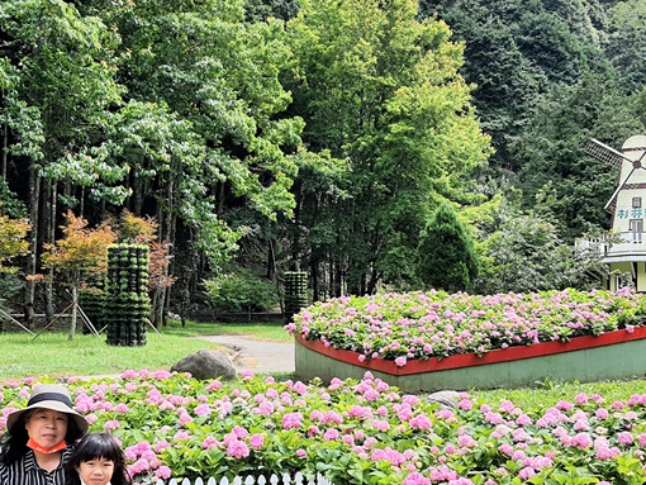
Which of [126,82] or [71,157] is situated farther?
[126,82]

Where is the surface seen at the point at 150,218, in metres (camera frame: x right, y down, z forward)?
(-6.50, -0.89, 31.87)

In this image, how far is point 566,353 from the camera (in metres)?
12.5

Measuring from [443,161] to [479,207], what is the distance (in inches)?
123

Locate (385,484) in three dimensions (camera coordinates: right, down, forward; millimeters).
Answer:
(353, 1362, 4684)

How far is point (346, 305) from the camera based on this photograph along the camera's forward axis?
15014 millimetres

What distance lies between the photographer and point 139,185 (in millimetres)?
34139

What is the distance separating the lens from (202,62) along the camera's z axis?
104ft

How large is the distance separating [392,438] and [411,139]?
29.8m

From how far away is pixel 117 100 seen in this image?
1104 inches

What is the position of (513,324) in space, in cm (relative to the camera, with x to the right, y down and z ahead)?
(280, 121, 1230)

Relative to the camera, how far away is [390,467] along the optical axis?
4.95 m

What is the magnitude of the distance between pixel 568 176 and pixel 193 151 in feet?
78.8

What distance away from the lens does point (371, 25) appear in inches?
1448

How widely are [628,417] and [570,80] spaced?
2337 inches

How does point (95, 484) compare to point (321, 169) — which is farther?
point (321, 169)

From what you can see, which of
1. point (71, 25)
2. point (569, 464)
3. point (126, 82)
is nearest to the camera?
point (569, 464)

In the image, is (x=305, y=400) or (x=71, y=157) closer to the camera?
(x=305, y=400)

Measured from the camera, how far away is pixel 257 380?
8.09 metres

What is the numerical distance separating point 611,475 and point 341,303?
10824 millimetres

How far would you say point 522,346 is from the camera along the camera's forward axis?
40.1 ft

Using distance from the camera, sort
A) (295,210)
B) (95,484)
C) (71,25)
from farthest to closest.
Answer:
(295,210) → (71,25) → (95,484)

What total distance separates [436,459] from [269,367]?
12526 mm
